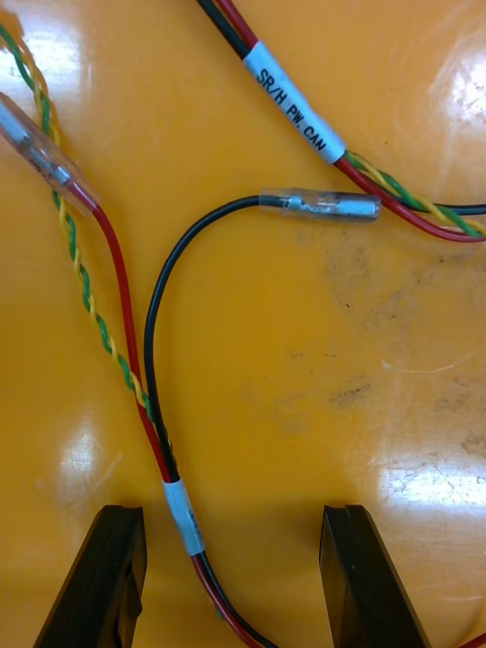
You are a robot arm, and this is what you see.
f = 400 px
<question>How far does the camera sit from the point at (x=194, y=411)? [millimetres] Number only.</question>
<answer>93</answer>
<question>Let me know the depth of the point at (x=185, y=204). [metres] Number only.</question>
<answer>0.078</answer>
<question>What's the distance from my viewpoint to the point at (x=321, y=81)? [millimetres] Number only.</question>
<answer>71</answer>
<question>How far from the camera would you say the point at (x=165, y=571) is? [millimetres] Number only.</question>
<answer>108</answer>
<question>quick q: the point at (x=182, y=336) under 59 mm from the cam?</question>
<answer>no</answer>
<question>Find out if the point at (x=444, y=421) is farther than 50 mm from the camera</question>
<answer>yes</answer>
